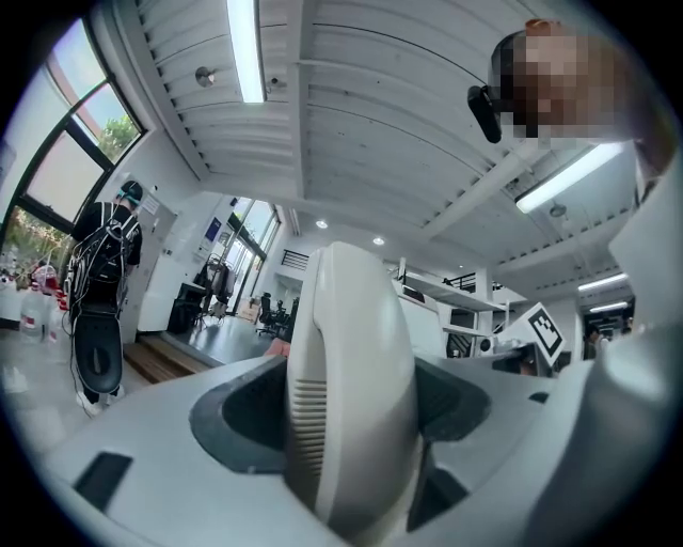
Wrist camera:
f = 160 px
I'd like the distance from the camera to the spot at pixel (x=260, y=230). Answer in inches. 218.8 inches
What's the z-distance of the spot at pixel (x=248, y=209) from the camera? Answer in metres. 4.228 metres
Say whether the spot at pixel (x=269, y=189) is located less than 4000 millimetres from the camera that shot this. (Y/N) Y
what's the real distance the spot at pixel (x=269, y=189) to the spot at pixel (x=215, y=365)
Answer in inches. 99.1 inches
